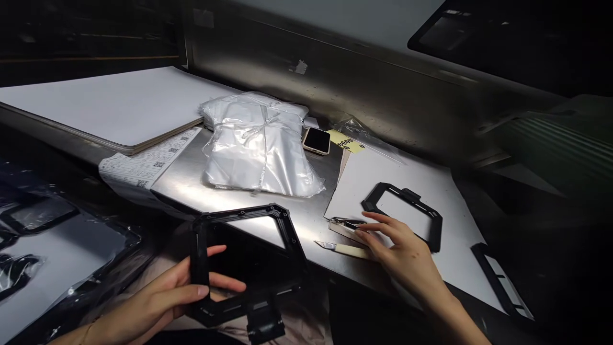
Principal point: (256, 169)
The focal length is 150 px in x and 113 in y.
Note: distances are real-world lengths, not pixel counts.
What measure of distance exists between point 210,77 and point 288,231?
737 mm

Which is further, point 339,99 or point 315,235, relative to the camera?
point 339,99

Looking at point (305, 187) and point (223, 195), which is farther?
point (305, 187)

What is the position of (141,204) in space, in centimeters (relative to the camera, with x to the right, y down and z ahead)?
(-23.6, 9.6, 31.0)

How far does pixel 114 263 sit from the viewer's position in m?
0.245

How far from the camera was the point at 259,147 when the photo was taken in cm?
32.2

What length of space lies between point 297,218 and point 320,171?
6.25 inches

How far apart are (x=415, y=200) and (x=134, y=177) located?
1.829ft

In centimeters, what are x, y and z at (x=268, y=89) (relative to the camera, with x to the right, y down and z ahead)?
(4.4, -39.0, 55.7)

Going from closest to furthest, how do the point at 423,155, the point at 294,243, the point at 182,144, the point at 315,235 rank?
1. the point at 294,243
2. the point at 315,235
3. the point at 182,144
4. the point at 423,155

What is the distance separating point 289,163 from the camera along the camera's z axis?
1.035 ft

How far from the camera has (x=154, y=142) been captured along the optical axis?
278mm

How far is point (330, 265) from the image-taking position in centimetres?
20.9

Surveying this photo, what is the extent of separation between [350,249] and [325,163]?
0.239m

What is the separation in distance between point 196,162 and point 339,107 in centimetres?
52.2

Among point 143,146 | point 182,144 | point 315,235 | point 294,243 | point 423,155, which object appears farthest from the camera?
point 423,155

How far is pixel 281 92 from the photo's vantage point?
54.7cm

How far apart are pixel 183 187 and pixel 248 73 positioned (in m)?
0.569

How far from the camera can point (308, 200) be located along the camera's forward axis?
0.933ft

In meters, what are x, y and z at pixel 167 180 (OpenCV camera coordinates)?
(-0.144, 0.025, 0.246)

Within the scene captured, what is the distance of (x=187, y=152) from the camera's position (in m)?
0.304

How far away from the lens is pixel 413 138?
0.512 m

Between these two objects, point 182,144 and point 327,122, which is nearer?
point 182,144
